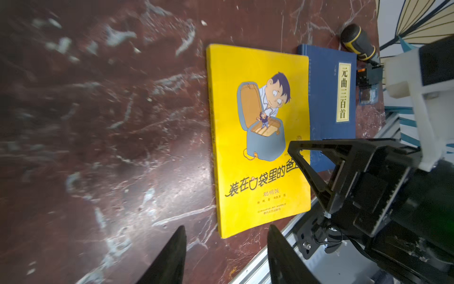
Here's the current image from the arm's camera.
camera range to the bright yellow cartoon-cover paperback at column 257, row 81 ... 19.7 cm
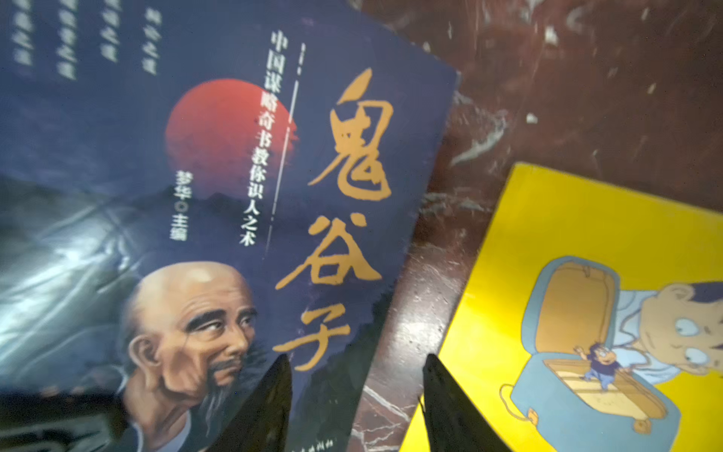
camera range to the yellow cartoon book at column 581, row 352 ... 13.0 cm
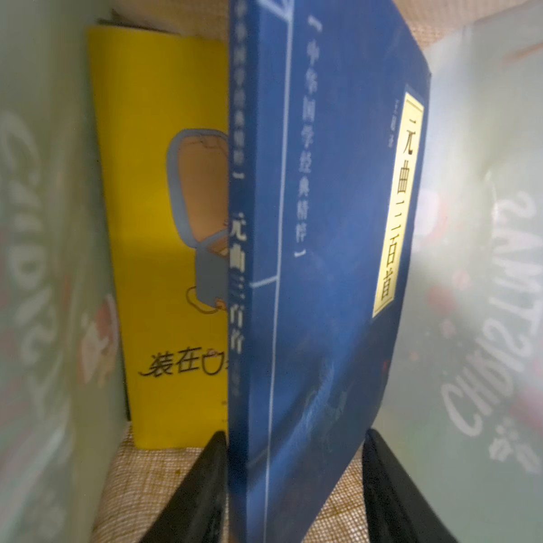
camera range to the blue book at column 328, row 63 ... 7.1 cm
